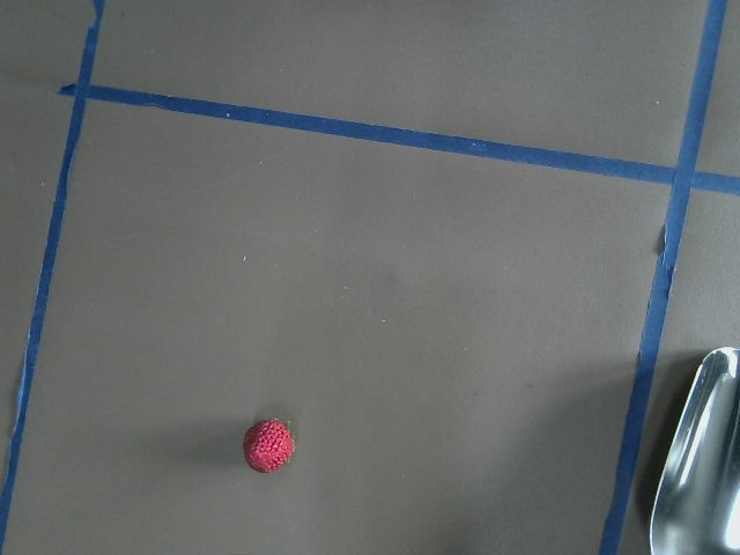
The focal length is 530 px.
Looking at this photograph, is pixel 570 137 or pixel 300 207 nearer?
pixel 570 137

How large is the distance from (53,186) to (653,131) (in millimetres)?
398

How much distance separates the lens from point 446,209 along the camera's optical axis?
1.092 feet

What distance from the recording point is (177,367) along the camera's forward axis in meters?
0.361

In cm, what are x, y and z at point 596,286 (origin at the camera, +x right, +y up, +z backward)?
(13.3, -0.6, -31.7)

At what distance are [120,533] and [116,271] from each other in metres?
0.180

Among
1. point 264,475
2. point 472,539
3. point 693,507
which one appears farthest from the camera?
point 264,475

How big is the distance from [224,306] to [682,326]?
282mm

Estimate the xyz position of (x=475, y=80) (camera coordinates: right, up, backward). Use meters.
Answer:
(0.065, 0.121, -0.332)

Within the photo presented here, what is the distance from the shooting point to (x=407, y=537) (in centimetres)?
33.2

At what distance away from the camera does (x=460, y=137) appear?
0.332 m

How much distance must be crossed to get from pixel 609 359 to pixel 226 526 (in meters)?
0.266

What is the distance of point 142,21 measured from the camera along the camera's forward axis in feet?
1.219

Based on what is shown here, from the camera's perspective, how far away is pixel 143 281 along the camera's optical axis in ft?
1.204

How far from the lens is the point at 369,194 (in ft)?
1.121

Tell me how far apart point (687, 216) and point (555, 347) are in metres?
0.106

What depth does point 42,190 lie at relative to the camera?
38.2cm

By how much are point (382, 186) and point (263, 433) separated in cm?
17.0

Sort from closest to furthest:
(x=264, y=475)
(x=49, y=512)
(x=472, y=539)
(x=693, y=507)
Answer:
(x=693, y=507) → (x=472, y=539) → (x=264, y=475) → (x=49, y=512)

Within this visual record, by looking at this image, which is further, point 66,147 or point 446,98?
point 66,147

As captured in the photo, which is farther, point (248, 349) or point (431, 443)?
point (248, 349)

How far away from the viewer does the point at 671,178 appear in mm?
311

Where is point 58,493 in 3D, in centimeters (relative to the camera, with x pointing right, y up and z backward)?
(-22.0, -15.3, -37.4)
